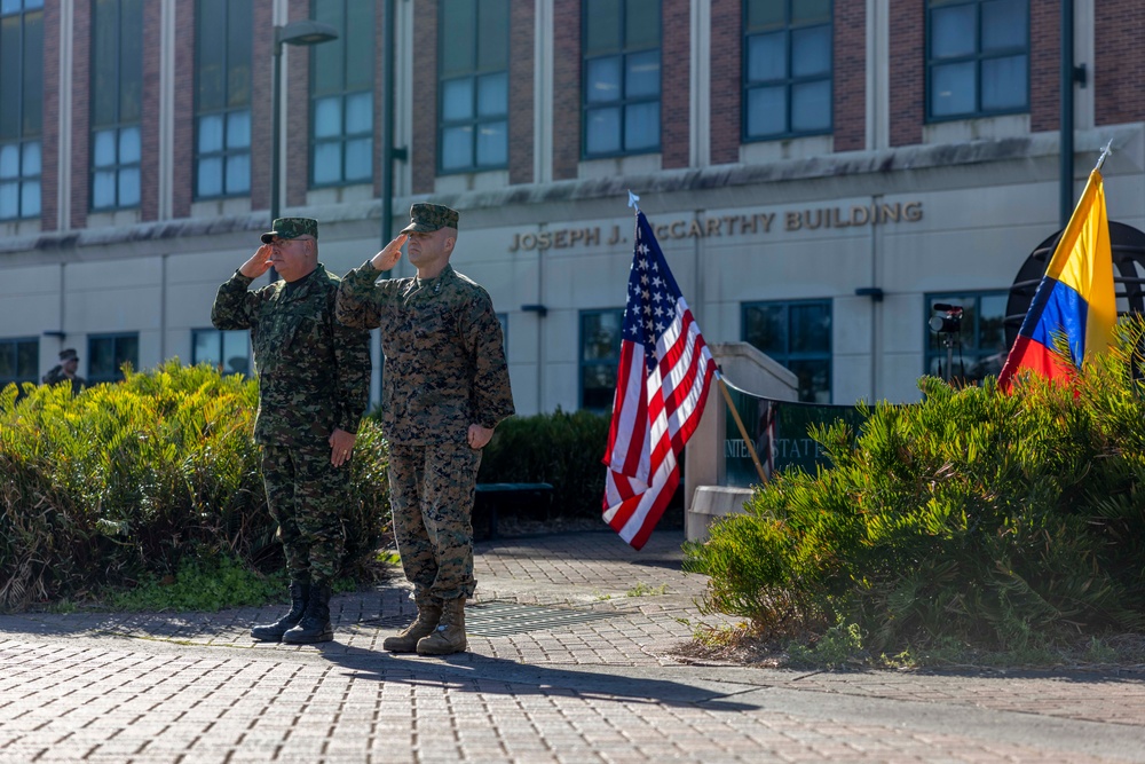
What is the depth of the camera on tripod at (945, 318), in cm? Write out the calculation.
Edges: (928, 320), (961, 320)
True size: about 29.4 cm
Size in the image = 961 - 928 = 33 px
Focal length: about 1550 px
Depth = focal length * true size / size in the image = 1550 * 29.4 / 33 = 1380.9 cm
